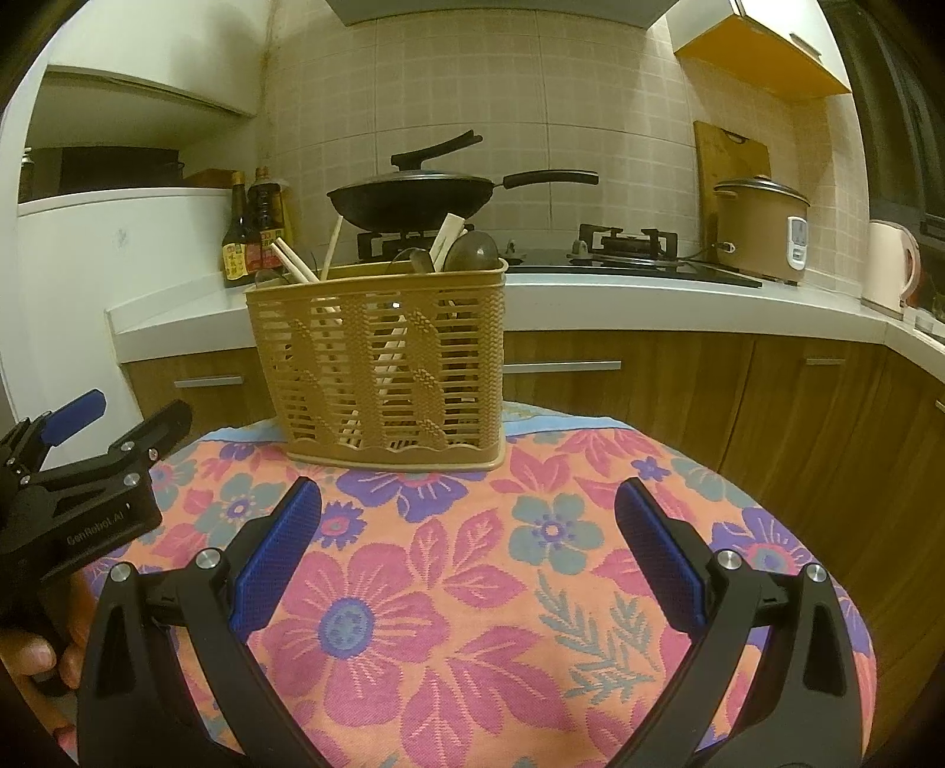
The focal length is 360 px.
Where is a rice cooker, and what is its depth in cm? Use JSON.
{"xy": [746, 220], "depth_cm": 58.8}
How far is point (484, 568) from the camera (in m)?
0.186
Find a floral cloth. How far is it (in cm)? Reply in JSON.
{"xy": [458, 620], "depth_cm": 15.6}
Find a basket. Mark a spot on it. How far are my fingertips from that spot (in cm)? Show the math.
Where the fingertips would meet: at (473, 484), depth ≈ 12.9 cm
Basket: at (382, 364), depth ≈ 23.2 cm
Ahead = object depth − fingertip depth = 23.2 − 12.9 = 10.3 cm
Right of the fingertips ≈ -5.9 cm
Down from the fingertips ≈ -5.0 cm
Straight-line distance = √(ahead² + right² + down²) = √(10.3² + (-5.9)² + (-5.0)²) = 12.9 cm
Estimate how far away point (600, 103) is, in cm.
71.8
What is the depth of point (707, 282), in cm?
42.3
